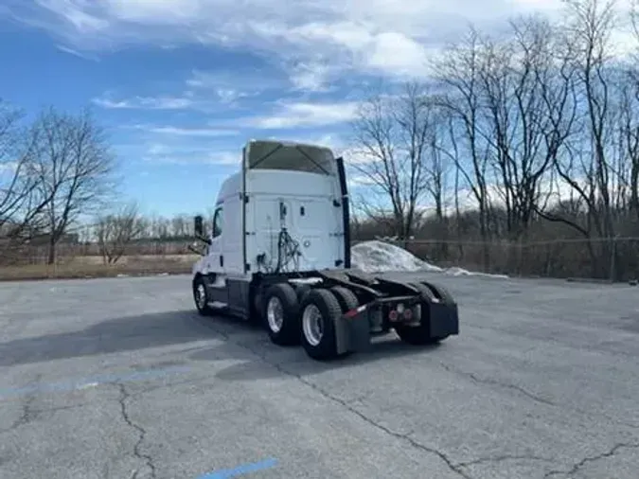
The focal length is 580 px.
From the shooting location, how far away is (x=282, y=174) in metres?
11.2

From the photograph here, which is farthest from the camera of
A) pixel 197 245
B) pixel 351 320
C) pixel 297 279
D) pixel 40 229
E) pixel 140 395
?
pixel 40 229

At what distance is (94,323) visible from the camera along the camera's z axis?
41.3ft

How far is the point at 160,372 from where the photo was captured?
7.39 m

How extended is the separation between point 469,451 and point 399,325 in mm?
4254

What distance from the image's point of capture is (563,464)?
4008 millimetres

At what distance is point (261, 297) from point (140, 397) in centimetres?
420

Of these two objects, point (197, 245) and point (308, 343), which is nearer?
point (308, 343)

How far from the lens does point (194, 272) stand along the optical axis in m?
13.9

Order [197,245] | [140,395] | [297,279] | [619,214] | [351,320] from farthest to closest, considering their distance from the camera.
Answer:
[619,214], [197,245], [297,279], [351,320], [140,395]

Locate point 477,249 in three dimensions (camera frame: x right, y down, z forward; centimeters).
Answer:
(772, 49, 2847)

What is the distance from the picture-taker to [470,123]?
3953 cm

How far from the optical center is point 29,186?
46.4 m

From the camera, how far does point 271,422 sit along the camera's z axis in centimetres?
516

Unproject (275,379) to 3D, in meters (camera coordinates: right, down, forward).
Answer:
(-0.51, 1.65, 6.88)

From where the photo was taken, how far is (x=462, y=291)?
17500 millimetres

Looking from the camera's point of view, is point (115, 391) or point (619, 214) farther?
point (619, 214)

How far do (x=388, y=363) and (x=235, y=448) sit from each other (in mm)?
3355

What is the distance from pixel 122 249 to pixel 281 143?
47.1 metres

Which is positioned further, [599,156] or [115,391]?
[599,156]

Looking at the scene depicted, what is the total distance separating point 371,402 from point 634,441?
2268 millimetres

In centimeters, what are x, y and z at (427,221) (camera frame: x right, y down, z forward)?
(858, -147, 4631)

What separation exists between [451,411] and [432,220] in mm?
41357
